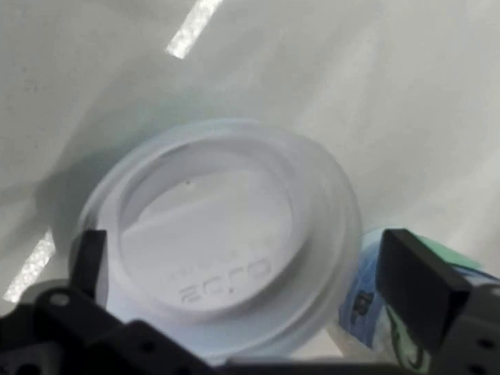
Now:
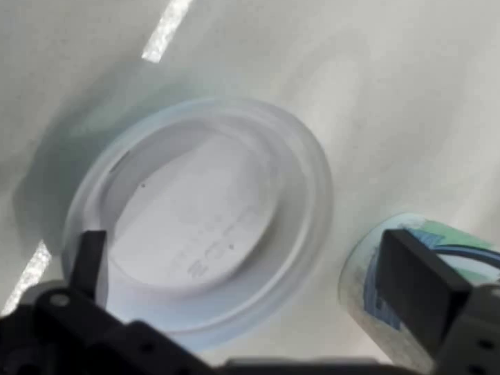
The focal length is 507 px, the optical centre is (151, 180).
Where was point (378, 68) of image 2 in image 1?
[369, 61]
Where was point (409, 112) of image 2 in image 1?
[403, 114]
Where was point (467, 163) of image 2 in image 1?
[467, 179]
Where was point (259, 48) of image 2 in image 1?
[235, 23]
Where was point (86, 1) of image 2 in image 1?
out of view
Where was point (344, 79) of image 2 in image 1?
[330, 68]
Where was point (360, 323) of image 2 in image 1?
[334, 339]
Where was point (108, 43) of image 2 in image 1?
out of view
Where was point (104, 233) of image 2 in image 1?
on the gripper
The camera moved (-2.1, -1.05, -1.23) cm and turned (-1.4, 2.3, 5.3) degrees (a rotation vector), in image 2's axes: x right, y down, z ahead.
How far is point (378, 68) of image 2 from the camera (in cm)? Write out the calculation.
Match in image 1: (369, 61)
Lens distortion: small
Corrected for the turn = (369, 61) rotated by (1.4, -2.3, -5.3) degrees = (334, 31)
Disparity in x = 334 - 378 = -44 px
Pixels from centre = 334 - 151 = 183 px
Depth = (focal length * move right - pixels from centre * move ahead) / disparity = (507 * (-2.1) - 183 * (-1.23)) / (-44) = (-1064.7 - (-225.09)) / (-44) = -839.61 / (-44) = 19.1 cm
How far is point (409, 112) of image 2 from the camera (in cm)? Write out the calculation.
Match in image 1: (403, 114)
Lens distortion: small
Corrected for the turn = (403, 114) rotated by (1.4, -2.3, -5.3) degrees = (371, 81)
Disparity in x = 371 - 409 = -38 px
Pixels from centre = 371 - 151 = 220 px
Depth = (focal length * move right - pixels from centre * move ahead) / disparity = (507 * (-2.1) - 220 * (-1.23)) / (-38) = (-1064.7 - (-270.6)) / (-38) = -794.1 / (-38) = 20.9 cm
